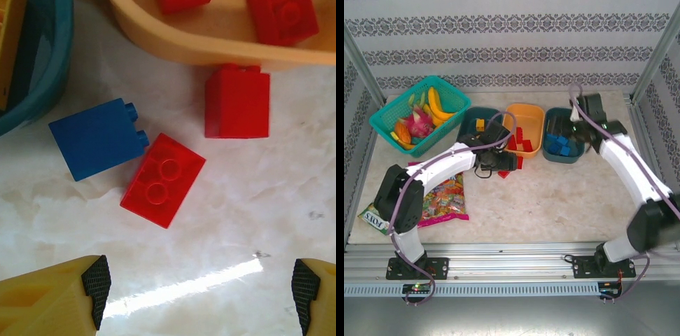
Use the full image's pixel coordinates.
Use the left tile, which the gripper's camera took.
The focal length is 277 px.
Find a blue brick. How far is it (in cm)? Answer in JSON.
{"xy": [95, 138], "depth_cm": 14.1}
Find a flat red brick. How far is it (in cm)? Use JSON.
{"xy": [163, 179], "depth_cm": 16.2}
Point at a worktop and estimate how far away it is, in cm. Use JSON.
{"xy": [330, 175], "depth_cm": 21.8}
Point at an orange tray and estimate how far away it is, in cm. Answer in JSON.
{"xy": [316, 53], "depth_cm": 13.1}
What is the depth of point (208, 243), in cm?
19.6
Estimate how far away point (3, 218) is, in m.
0.160
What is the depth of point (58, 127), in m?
0.136
